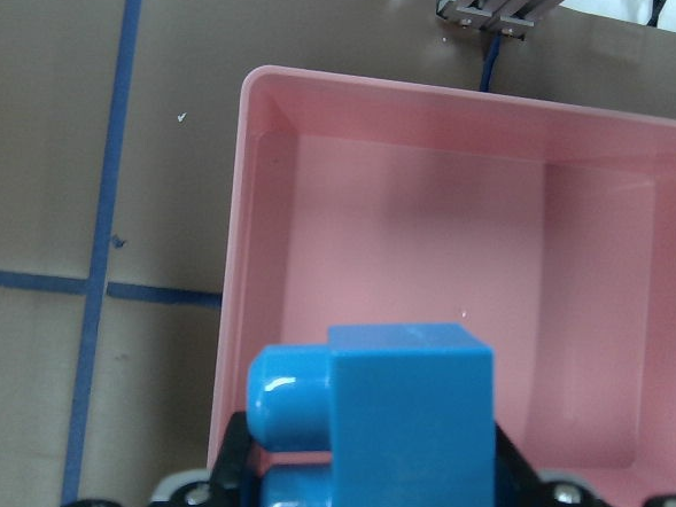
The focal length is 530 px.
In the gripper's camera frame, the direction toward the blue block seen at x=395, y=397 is up.
